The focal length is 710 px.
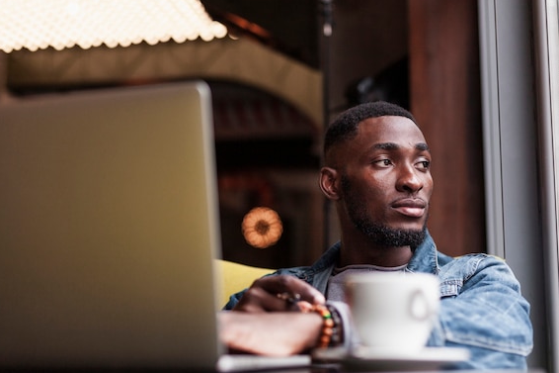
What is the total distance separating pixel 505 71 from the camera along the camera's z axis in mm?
2209

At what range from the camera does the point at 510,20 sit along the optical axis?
2224mm

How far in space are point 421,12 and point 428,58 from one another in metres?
0.21

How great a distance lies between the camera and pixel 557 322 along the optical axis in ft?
6.44

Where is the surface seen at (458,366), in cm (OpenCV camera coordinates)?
(24, 24, 95)

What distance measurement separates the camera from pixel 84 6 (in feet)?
10.3

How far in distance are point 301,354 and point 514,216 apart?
4.24 feet

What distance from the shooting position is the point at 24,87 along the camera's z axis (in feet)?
24.0

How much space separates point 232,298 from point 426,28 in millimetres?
1572

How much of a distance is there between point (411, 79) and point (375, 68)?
1.04 metres

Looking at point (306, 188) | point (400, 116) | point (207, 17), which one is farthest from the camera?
point (306, 188)

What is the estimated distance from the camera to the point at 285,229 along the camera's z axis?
498 inches

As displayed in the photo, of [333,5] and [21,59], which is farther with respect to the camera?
[21,59]

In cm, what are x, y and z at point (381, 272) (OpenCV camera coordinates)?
(26, 21, 177)

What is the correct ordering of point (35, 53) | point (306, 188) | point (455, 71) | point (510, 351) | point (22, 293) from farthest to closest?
point (306, 188)
point (35, 53)
point (455, 71)
point (510, 351)
point (22, 293)

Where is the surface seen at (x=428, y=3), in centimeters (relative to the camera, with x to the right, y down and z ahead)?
(60, -74, 286)

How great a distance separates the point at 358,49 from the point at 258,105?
4.11 meters

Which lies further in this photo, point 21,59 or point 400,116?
point 21,59

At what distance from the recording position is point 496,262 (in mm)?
1490

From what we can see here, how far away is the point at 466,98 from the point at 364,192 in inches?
39.4

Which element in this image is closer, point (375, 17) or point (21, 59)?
point (375, 17)

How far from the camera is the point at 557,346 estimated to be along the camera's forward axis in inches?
76.7

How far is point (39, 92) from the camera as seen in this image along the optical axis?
7.39m
